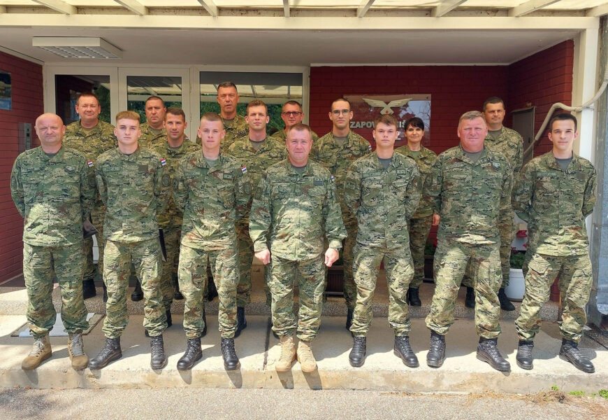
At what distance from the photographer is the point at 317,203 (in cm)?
366

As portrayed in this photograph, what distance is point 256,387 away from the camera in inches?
142

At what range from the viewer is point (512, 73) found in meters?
6.10

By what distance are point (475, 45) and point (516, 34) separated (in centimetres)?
58

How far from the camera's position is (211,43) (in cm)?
512

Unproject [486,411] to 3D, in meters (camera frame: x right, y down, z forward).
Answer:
(1.27, 1.41, 3.32)

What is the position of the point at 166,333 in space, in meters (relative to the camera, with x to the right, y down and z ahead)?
(-1.23, 1.10, 4.25)

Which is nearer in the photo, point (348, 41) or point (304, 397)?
point (304, 397)

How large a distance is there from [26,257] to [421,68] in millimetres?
5057

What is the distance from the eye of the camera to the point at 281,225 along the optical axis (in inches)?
143

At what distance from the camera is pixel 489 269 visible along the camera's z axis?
3680 mm

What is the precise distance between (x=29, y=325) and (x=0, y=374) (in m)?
0.58

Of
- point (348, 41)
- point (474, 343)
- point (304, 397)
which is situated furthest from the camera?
point (348, 41)

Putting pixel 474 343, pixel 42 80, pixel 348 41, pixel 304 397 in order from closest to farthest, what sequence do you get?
1. pixel 304 397
2. pixel 474 343
3. pixel 348 41
4. pixel 42 80

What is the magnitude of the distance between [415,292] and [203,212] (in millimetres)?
2358

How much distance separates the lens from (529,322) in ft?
12.3

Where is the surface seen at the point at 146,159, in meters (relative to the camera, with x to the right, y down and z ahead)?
(-1.24, -0.39, 3.74)

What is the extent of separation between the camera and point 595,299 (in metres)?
4.46

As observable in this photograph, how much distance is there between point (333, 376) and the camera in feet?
11.8

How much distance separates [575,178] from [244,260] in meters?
2.81

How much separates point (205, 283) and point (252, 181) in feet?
3.32

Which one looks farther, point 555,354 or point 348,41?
point 348,41
